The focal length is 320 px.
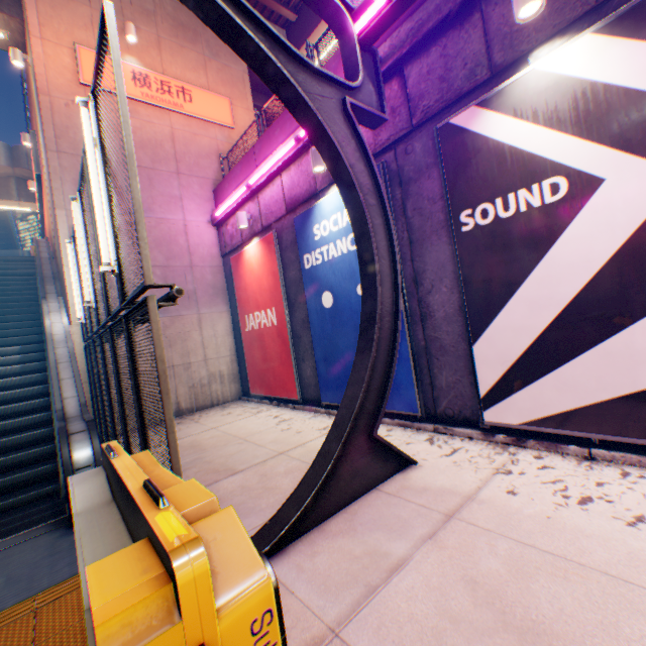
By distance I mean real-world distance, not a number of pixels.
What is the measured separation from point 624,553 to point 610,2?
5.09 metres

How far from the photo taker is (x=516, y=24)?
3900mm

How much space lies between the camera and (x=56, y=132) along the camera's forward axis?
8.41 metres

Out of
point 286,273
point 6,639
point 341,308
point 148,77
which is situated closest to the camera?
point 6,639

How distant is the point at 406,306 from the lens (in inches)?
214

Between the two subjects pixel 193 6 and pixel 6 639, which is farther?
pixel 193 6

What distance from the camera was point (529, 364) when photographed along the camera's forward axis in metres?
4.09

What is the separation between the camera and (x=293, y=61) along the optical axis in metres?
3.73

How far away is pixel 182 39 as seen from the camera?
1089 cm

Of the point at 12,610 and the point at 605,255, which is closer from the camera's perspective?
the point at 12,610

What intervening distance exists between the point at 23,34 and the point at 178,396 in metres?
12.2

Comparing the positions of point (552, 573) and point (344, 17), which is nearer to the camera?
point (552, 573)

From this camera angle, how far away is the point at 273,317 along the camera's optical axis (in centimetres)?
864

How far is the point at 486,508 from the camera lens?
3.12 meters

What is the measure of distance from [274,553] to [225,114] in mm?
13175

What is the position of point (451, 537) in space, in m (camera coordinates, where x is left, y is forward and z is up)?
(-1.11, 2.79, -1.85)

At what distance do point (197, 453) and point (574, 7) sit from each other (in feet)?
26.6

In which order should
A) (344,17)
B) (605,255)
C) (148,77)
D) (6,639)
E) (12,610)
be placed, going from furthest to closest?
(148,77), (344,17), (605,255), (12,610), (6,639)

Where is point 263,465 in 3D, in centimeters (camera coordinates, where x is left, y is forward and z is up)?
(91, 496, -220)

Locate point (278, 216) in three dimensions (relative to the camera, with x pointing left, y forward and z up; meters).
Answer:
(1.13, 8.14, 2.68)

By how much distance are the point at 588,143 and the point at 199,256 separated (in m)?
9.80

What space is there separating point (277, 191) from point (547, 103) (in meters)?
5.79

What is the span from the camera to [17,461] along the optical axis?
5328 millimetres
